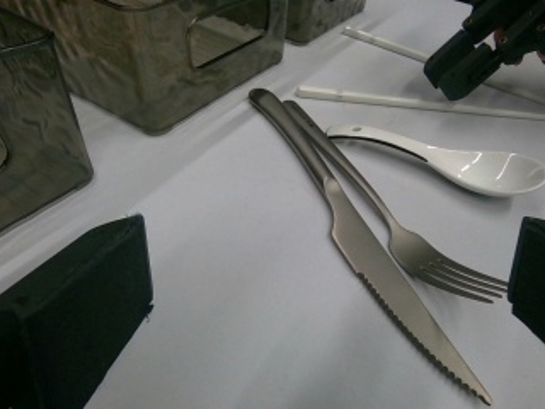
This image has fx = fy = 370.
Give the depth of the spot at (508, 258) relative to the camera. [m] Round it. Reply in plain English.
In this image, the depth of the spot at (508, 258) is roughly 0.19 m.

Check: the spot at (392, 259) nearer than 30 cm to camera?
yes

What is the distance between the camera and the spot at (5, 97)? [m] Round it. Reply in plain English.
The estimated depth of the spot at (5, 97) from the camera is 0.16 m.

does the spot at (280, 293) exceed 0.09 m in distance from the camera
yes

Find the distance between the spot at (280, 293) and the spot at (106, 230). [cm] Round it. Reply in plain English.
Measured point to point, the spot at (280, 293) and the spot at (106, 230) are 11 cm apart.

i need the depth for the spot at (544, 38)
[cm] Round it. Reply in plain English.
The spot at (544, 38) sits 23 cm from the camera.

